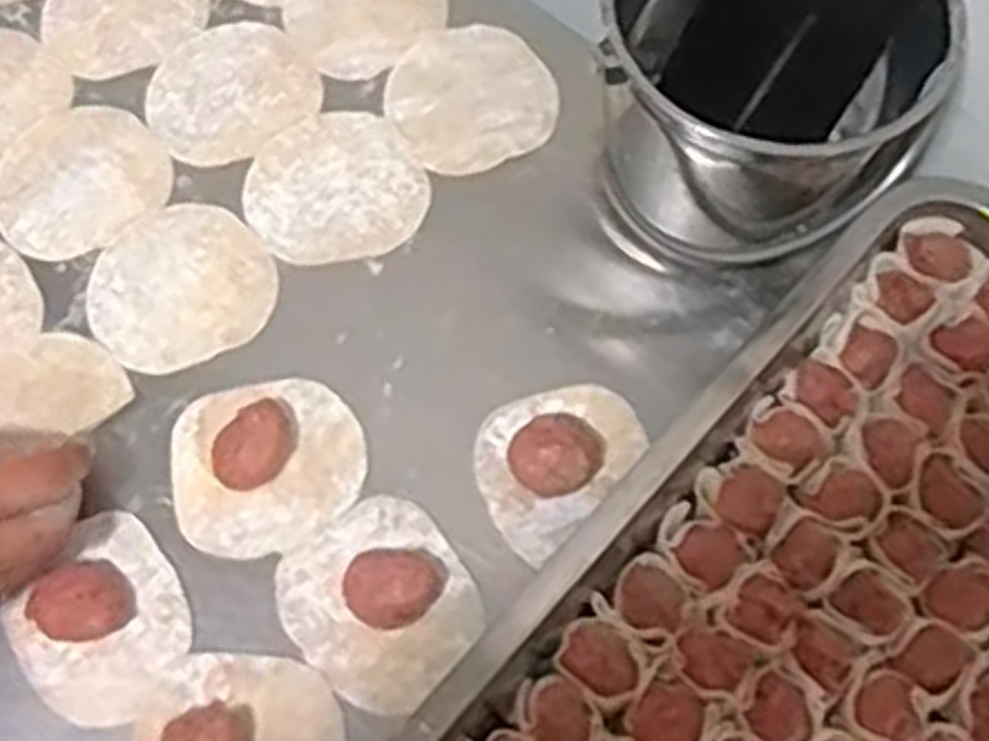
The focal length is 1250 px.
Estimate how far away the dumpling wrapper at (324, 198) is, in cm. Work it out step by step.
Endpoints: (242, 190), (431, 190)
True size ≈ 9.3 cm
Size in the image = 431 − 242 = 189 px
Distance = focal length × true size / size in the image = 1250 × 9.3 / 189 = 61.5 cm
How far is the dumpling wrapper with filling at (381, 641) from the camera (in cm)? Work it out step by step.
Endpoints: (324, 528), (437, 685)
True size ≈ 7.9 cm
Size in the image = √((437 − 324)² + (685 − 528)²) = 193 px
Distance = focal length × true size / size in the image = 1250 × 7.9 / 193 = 51.2 cm
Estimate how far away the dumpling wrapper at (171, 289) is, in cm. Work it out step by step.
Endpoints: (85, 289), (278, 289)
True size ≈ 9.1 cm
Size in the image = 278 − 85 = 193 px
Distance = focal length × true size / size in the image = 1250 × 9.1 / 193 = 58.9 cm
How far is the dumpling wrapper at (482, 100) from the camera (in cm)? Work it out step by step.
Endpoints: (382, 100), (560, 100)
True size ≈ 9.0 cm
Size in the image = 560 − 382 = 178 px
Distance = focal length × true size / size in the image = 1250 × 9.0 / 178 = 63.2 cm
